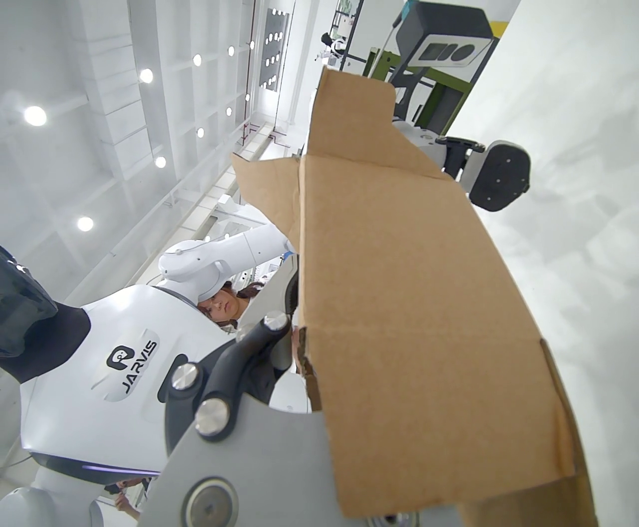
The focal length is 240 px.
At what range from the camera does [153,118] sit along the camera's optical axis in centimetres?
453.2

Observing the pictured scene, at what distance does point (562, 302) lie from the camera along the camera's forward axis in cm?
21.1

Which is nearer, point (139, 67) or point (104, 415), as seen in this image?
point (104, 415)

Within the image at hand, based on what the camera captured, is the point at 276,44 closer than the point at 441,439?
No

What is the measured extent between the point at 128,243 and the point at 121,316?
5165 millimetres

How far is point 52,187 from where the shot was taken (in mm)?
3352

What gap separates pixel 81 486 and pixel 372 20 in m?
1.912

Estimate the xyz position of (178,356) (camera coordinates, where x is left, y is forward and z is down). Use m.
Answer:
(0.205, 0.363, 0.164)

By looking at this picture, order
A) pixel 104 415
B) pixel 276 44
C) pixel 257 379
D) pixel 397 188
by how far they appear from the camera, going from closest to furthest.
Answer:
pixel 257 379 < pixel 397 188 < pixel 104 415 < pixel 276 44

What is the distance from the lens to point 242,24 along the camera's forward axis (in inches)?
217.75

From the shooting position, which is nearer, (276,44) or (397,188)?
(397,188)

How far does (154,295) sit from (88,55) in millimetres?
5010

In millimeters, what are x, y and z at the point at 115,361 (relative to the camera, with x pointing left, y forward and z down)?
(270, 312, 152)

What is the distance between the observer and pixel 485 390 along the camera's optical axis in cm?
5.6

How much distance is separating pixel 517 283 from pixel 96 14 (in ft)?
18.087

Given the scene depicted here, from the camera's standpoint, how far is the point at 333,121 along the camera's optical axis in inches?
3.96

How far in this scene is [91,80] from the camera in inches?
131.62

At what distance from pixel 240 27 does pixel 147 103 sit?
3277mm

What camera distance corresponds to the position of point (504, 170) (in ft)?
0.623

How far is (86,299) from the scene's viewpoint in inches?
154.31

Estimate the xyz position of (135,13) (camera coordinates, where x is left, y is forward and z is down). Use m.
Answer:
(2.919, 3.529, -3.993)

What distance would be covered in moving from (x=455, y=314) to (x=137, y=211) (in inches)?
233.76

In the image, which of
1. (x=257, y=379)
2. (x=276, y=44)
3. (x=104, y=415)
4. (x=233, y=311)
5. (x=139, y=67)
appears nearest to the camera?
(x=257, y=379)
